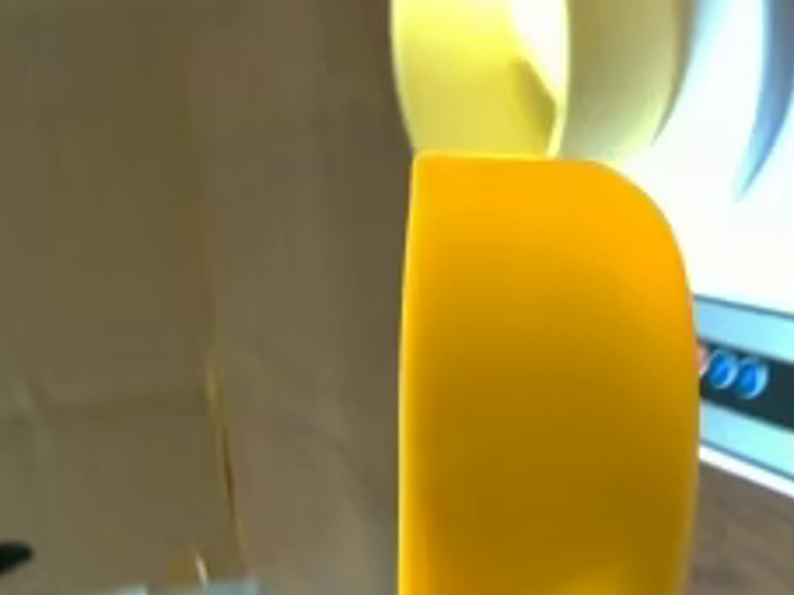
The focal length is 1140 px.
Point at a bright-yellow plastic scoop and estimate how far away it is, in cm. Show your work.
Pixel: (550, 414)
Edges: (400, 428), (697, 428)
Span in pixels = 697 - 400 = 297 px
Actual span ≈ 2.9 cm
Distance from the camera = focal length * actual span / span in pixels = 1140 * 2.9 / 297 = 11.1 cm
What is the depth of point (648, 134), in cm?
33.8
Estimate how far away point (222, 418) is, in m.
1.160
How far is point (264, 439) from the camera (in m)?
1.019
